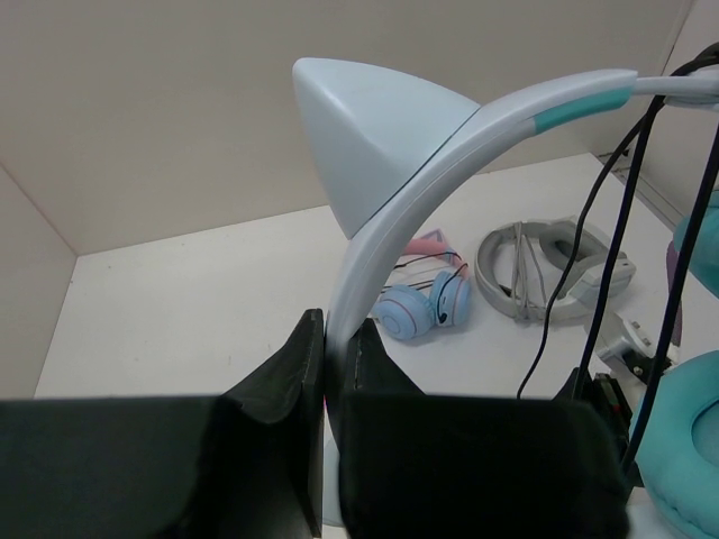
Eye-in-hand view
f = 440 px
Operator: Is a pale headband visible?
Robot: yes
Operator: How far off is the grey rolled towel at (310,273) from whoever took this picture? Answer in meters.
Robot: I can't tell, because I don't see any grey rolled towel.
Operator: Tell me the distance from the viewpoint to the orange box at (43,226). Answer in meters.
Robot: I don't see the orange box anywhere in the frame.
